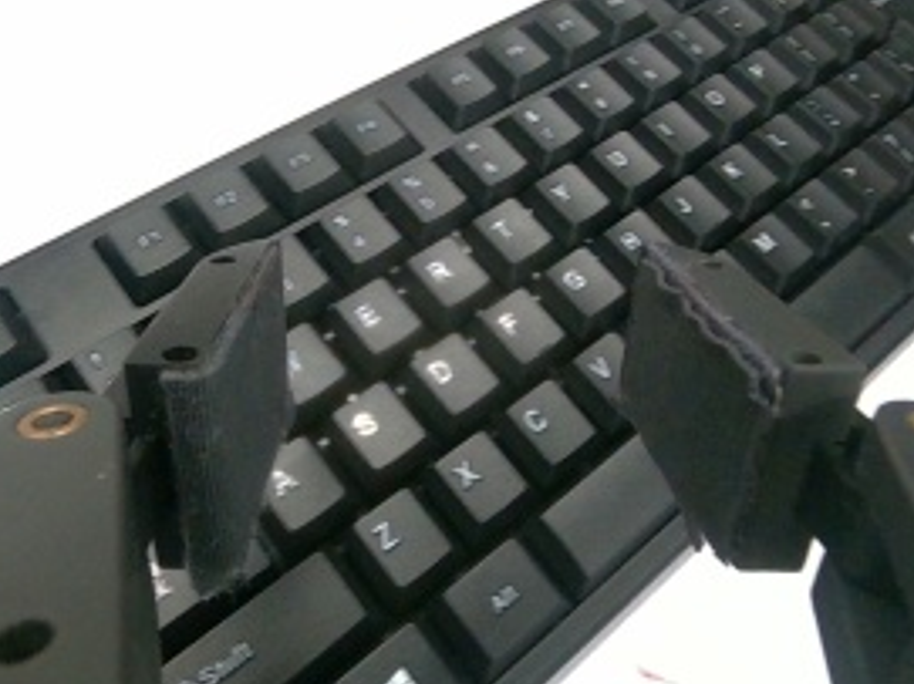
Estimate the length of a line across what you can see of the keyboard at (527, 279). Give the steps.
Actual span ≈ 13.2 cm
Opposite edges: (418, 61), (670, 564)
Apparent span = sqrt((670 - 418)^2 + (564 - 61)^2) = 563 px
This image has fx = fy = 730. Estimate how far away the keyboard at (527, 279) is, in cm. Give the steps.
Distance = focal length * actual span / apparent span = 730 * 13.2 / 563 = 17.1 cm
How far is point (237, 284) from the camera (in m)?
0.095
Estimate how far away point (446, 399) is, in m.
0.143
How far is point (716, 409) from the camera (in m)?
0.087
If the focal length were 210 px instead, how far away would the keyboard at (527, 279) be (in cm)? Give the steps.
Distance = focal length * actual span / apparent span = 210 * 13.2 / 563 = 4.9 cm
